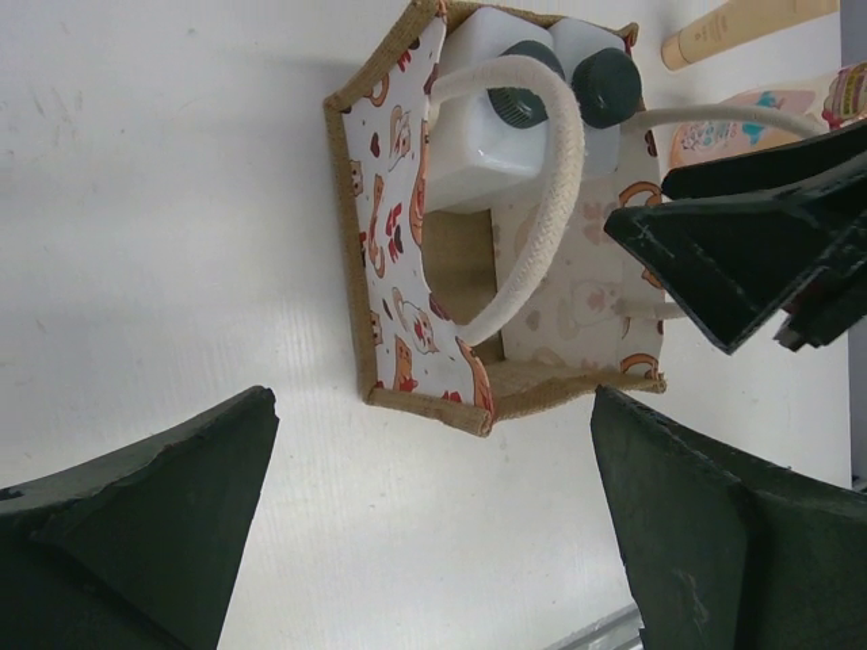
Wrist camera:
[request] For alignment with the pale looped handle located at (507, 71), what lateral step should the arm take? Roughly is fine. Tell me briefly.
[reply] 1 in right, more or less.
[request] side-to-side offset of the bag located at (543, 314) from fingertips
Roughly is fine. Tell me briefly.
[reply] About 3 in right, I think.
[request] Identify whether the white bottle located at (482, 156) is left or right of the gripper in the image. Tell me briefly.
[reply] Right for the white bottle located at (482, 156).
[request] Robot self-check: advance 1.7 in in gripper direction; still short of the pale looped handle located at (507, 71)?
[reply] Yes.
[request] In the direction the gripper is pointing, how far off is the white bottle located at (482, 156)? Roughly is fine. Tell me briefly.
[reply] About 5 in along the axis.
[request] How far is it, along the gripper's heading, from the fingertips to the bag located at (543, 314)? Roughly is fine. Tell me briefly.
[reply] 7 in along the approach axis.
